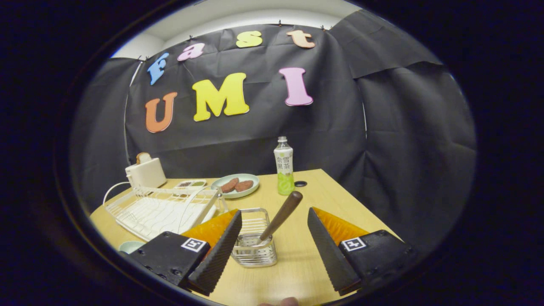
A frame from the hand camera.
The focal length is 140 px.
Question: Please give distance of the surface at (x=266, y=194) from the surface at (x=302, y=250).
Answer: Between the surface at (x=266, y=194) and the surface at (x=302, y=250), the distance is 28.0 centimeters.

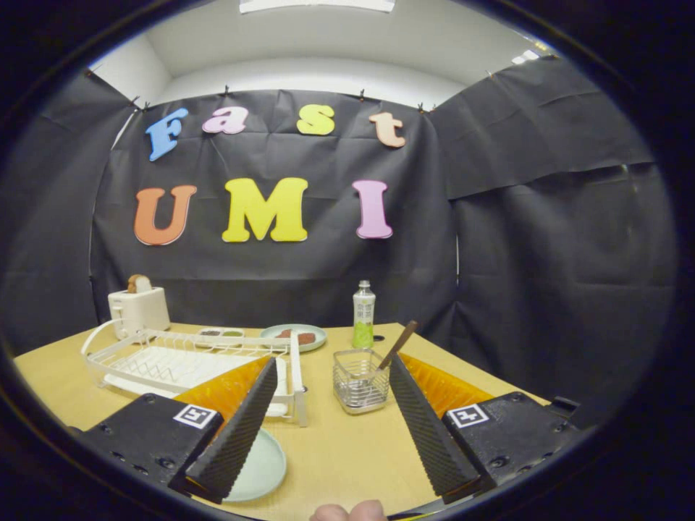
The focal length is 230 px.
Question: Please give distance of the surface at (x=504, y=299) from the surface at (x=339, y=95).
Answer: Between the surface at (x=504, y=299) and the surface at (x=339, y=95), the distance is 145.4 centimeters.

